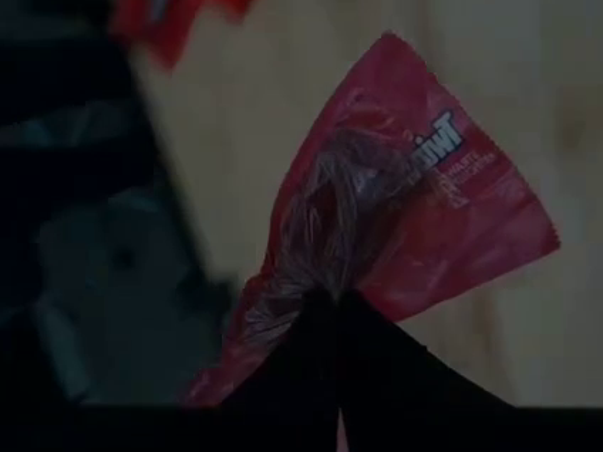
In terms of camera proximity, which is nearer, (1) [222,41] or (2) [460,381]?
(2) [460,381]

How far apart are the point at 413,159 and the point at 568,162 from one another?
161 millimetres

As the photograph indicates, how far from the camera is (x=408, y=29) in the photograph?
9.14 inches

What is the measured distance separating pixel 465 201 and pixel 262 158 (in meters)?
0.210

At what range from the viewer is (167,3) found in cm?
28.6

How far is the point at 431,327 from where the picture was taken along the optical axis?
27.9cm

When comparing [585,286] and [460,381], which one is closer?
[460,381]

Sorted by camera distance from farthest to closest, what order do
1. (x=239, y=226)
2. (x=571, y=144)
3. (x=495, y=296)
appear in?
(x=239, y=226)
(x=495, y=296)
(x=571, y=144)

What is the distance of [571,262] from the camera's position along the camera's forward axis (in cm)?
23.3

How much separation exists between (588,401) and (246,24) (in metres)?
0.285

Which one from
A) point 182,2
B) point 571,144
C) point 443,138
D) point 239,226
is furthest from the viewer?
point 239,226

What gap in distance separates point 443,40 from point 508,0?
0.105ft

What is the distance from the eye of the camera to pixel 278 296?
109mm

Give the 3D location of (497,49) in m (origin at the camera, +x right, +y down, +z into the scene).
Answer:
(0.092, -0.083, 0.218)

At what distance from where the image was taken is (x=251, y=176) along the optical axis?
0.303 metres

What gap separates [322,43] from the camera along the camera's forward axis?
0.835ft

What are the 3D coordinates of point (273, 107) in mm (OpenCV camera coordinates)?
(-17, -72, 280)

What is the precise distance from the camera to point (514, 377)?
26.5cm

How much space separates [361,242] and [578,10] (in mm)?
174

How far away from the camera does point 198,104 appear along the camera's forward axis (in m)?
0.304

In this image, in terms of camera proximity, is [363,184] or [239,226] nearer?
[363,184]

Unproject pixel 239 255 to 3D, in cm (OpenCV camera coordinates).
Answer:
(-4.4, 2.1, 32.9)

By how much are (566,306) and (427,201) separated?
18.7cm
